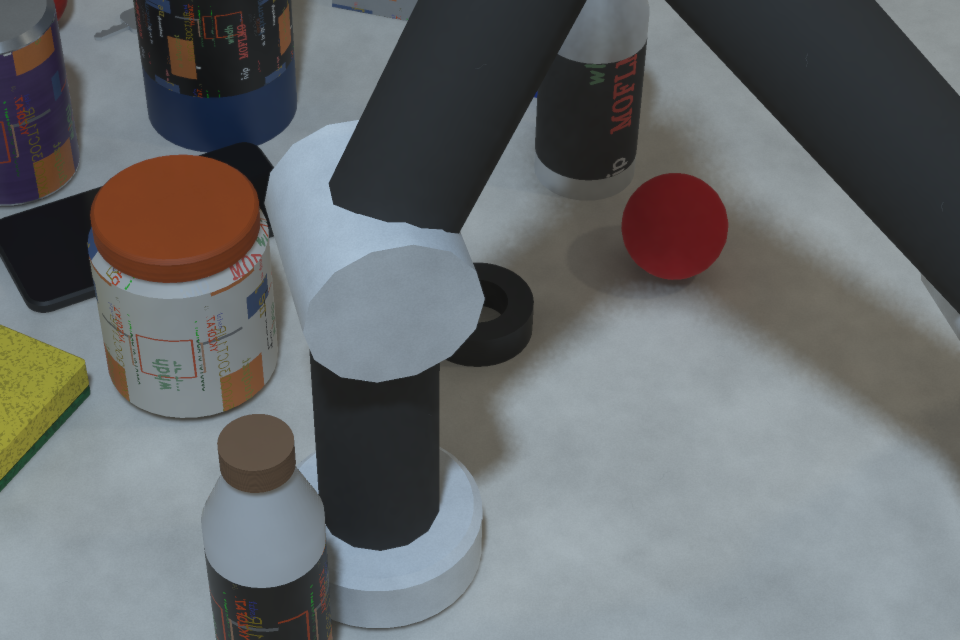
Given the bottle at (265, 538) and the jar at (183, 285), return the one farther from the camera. The jar
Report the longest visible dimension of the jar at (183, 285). Around 12.8 centimetres
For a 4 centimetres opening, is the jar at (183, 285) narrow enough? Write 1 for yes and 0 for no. 0
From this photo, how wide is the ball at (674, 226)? Around 5.5 centimetres
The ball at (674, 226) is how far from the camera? Around 100.4 centimetres
